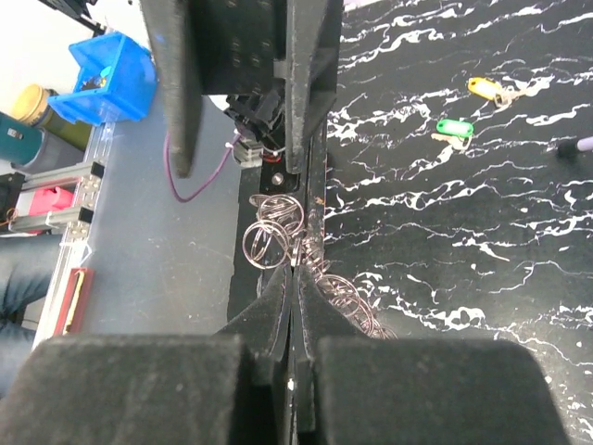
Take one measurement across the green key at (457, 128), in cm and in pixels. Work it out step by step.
True span ≈ 4.9 cm
Opposite edges: (436, 125), (473, 131)
Span in pixels = √((473 − 436)² + (131 − 125)²) = 37 px
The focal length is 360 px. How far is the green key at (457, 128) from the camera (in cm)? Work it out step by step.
Depth = focal length × true span / span in pixels = 360 × 4.9 / 37 = 47.7 cm
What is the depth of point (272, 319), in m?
0.09
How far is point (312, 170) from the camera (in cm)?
57.9
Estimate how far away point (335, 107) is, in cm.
59.8
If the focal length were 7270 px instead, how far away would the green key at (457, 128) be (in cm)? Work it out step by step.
Depth = focal length × true span / span in pixels = 7270 × 4.9 / 37 = 962.8 cm
